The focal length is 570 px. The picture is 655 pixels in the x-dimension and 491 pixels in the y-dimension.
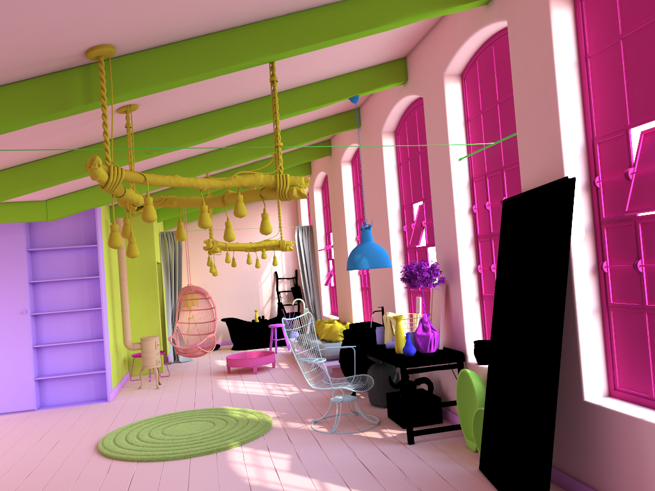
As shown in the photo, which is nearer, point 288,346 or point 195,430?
point 195,430

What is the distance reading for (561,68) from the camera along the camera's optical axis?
3958mm

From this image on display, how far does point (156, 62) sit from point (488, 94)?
299cm

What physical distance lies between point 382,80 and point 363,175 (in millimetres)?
2276

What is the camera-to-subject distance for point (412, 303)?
760 centimetres

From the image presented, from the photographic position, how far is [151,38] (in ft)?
12.7

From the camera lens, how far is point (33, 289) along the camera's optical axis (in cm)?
848

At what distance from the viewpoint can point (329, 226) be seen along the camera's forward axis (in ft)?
39.9

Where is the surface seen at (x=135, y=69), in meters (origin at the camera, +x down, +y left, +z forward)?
(-1.29, 1.35, 4.01)

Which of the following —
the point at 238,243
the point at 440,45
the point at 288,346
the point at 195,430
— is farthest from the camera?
the point at 288,346

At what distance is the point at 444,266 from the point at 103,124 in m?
3.64

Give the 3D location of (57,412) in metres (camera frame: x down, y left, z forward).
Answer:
(2.26, 3.81, 8.02)

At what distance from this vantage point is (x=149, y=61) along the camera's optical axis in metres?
4.03

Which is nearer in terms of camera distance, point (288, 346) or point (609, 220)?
point (609, 220)

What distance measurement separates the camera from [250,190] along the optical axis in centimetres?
457

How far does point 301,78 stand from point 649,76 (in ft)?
11.6

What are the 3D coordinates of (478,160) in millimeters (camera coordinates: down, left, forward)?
(-899, -1479, 5545)

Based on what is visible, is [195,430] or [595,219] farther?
[195,430]

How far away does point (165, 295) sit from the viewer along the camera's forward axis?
472 inches

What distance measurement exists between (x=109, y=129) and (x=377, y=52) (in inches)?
113

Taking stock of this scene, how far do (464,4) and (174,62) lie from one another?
7.72 feet

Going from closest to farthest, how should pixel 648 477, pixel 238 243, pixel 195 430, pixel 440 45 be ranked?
pixel 648 477 < pixel 440 45 < pixel 195 430 < pixel 238 243

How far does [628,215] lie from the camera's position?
3.64 meters
